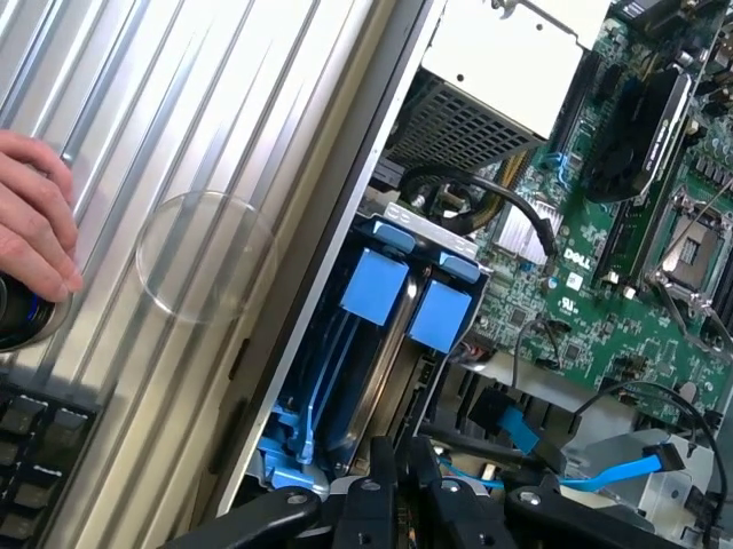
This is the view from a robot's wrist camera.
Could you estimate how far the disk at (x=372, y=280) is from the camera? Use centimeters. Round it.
The camera is 18 centimeters from the disk at (x=372, y=280).

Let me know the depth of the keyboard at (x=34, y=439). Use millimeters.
Close to 277 millimeters.

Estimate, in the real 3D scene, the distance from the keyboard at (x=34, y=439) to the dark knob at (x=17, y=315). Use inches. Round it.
approx 3 inches

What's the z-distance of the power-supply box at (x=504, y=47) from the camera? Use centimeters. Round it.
18 centimeters, roughly.

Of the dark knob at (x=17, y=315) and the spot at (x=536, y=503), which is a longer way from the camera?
The farther one is the dark knob at (x=17, y=315).

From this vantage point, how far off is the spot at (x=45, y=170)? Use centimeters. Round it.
The camera is 27 centimeters from the spot at (x=45, y=170).

